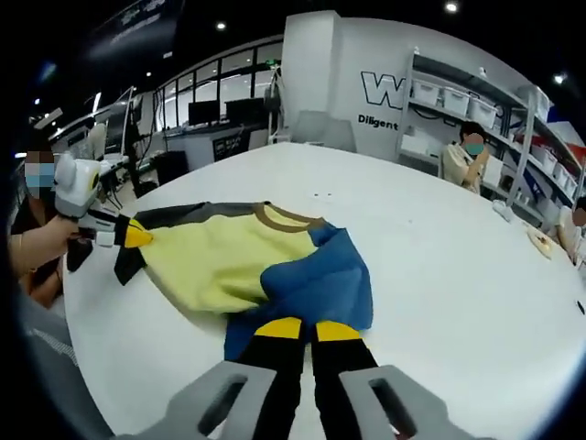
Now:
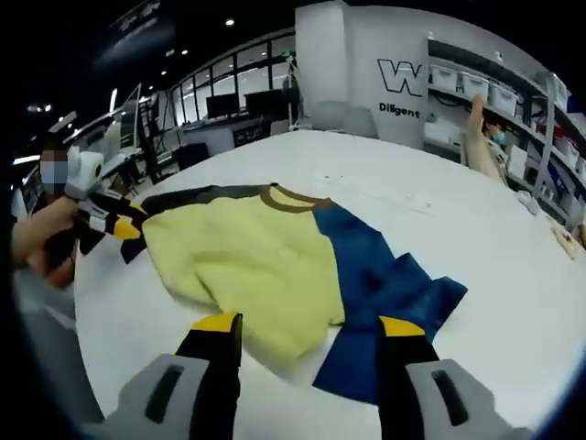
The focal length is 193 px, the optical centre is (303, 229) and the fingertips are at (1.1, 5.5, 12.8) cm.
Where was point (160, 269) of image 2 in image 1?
[166, 287]
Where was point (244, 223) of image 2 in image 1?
[242, 242]
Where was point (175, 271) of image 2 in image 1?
[182, 292]
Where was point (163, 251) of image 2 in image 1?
[166, 270]
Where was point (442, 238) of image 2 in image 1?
[420, 250]
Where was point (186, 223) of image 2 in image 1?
[185, 242]
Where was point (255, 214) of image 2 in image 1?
[253, 233]
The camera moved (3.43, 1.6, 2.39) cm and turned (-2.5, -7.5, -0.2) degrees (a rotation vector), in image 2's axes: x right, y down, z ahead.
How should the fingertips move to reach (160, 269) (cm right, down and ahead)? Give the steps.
In image 1: (166, 287)
Lens distortion: too large to triangulate
Depth ≈ 20.0 cm
Right of the camera ≈ -18.9 cm
Down from the camera ≈ 5.2 cm
Offset = (right, down, depth) - fingertips = (-18.9, 5.2, 20.0) - (1.1, 5.5, 12.8) = (-20.0, -0.3, 7.2) cm
If I closed now, would that point be between the fingertips? no
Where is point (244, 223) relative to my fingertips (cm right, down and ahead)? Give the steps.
In image 1: (242, 242)
Lens distortion: small
Without the rotation = (242, 242) rotated by (2.5, 7.5, 0.2) degrees = (269, 233)
Disparity in x = 269 - 244 = 25 px
Pixels from centre = 269 - 303 = -34 px
Depth = (focal length · move right - pixels from centre · move ahead) / disparity = (193 · 3.43 - (-34) · 2.39) / 25 = (661.99 - (-81.26)) / 25 = 743.25 / 25 = 29.7 cm
Right of the camera ≈ -9.5 cm
Down from the camera ≈ -1.0 cm
Offset = (right, down, depth) - fingertips = (-9.5, -1.0, 29.7) - (1.1, 5.5, 12.8) = (-10.6, -6.5, 16.9) cm
If I closed now, would that point be between the fingertips? no
